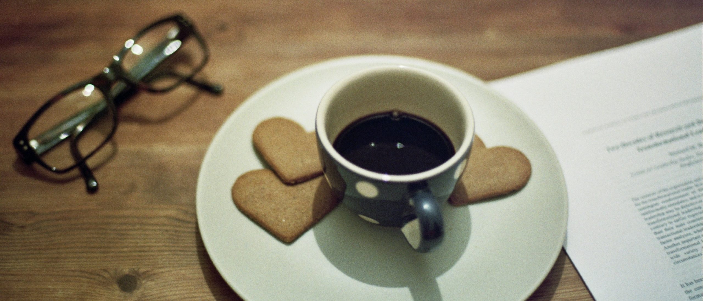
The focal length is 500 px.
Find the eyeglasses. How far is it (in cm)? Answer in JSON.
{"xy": [109, 89], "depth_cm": 31.0}
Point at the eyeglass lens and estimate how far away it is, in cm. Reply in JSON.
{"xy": [72, 127], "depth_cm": 29.8}
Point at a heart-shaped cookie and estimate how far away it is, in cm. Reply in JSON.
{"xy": [282, 202], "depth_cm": 24.0}
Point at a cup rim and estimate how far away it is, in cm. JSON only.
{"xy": [387, 177], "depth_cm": 19.8}
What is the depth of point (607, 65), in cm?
31.0
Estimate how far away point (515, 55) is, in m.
0.33
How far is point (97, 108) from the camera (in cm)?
30.8
